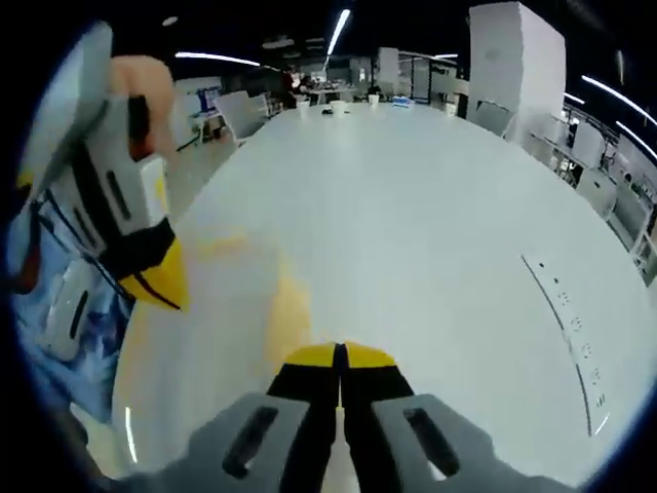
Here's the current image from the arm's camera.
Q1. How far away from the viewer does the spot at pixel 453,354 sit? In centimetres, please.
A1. 15.6 cm

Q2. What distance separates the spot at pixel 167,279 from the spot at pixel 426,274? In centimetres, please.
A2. 23.1 cm

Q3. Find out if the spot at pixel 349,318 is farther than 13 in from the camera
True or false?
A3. false

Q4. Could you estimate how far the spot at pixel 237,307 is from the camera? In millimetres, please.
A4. 206 mm

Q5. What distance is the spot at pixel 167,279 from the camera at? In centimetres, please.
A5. 9.0 cm

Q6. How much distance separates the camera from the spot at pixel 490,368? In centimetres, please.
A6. 13.8 cm

